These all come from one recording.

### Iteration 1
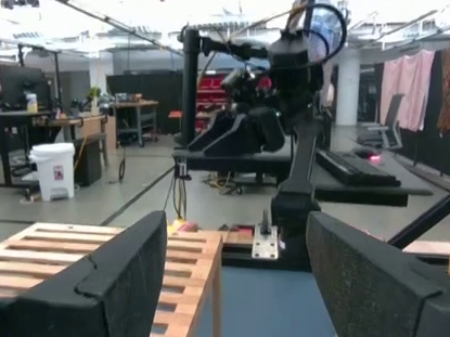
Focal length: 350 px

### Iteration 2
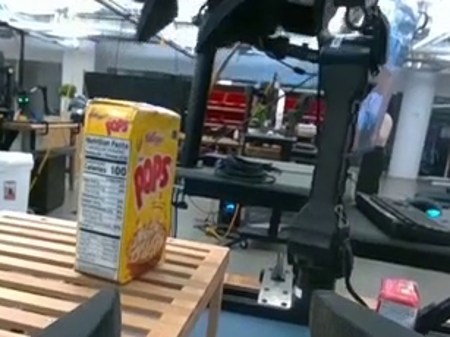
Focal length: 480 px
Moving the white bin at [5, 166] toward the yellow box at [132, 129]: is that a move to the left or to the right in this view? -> right
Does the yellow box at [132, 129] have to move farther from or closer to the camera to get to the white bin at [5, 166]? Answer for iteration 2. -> farther
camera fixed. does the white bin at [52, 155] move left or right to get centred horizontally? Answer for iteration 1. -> right
